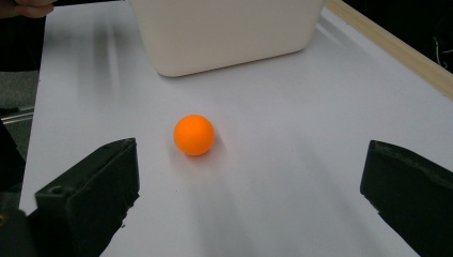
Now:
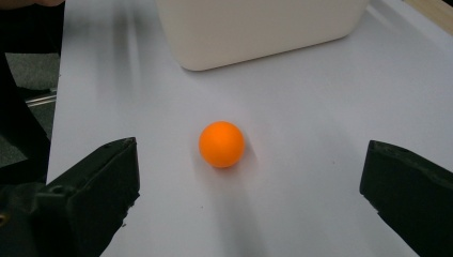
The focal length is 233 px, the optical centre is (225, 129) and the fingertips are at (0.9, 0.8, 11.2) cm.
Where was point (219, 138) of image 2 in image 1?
[193, 129]
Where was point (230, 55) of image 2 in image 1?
[202, 62]
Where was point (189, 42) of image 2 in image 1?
[165, 49]
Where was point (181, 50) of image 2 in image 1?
[157, 57]
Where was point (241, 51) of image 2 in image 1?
[212, 59]
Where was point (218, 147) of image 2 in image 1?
[191, 136]
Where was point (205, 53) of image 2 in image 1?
[179, 59]
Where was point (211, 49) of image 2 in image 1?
[184, 56]
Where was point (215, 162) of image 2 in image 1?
[188, 150]
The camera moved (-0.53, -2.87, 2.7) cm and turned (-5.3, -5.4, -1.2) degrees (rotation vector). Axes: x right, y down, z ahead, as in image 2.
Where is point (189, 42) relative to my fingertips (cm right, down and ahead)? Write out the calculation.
Match in image 1: (165, 49)
Lens distortion: small
With the camera's turn undone = (165, 49) rotated by (5.3, 5.4, 1.2) degrees = (188, 25)
Disparity in y = 25 - 42 = -17 px
Pixels from centre = 25 - 129 = -104 px
Depth = (focal length × move down - pixels from centre × move ahead) / disparity = (233 × (-2.87) - (-104) × 2.7) / (-17) = (-668.71 - (-280.8)) / (-17) = -387.91 / (-17) = 22.8 cm
Right of the camera = (x - centre x) × depth / focal length = (189 - 225) × 22.8 / 233 = -3.5 cm
Down from the camera = (y - centre y) × depth / focal length = (42 - 129) × 22.8 / 233 = -8.5 cm
From the fingertips = (right, down, depth) - fingertips = (-3.5, -8.5, 22.8) - (0.9, 0.8, 11.2) = (-4.4, -9.3, 11.6) cm
Would the fingertips close on that exact spot? no
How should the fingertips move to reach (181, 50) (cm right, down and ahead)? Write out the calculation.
Match in image 1: (157, 57)
Lens distortion: small
With the camera's turn undone = (157, 57) rotated by (5.3, 5.4, 1.2) degrees = (180, 33)
Disparity in y = 33 - 50 = -17 px
Pixels from centre = 33 - 129 = -96 px
Depth = (focal length × move down - pixels from centre × move ahead) / disparity = (233 × (-2.87) - (-96) × 2.7) / (-17) = (-668.71 - (-259.2)) / (-17) = -409.51 / (-17) = 24.1 cm
Right of the camera = (x - centre x) × depth / focal length = (181 - 225) × 24.1 / 233 = -4.6 cm
Down from the camera = (y - centre y) × depth / focal length = (50 - 129) × 24.1 / 233 = -8.2 cm
From the fingertips = (right, down, depth) - fingertips = (-4.6, -8.2, 24.1) - (0.9, 0.8, 11.2) = (-5.5, -9.0, 12.9) cm
Would the fingertips close on that exact spot? no
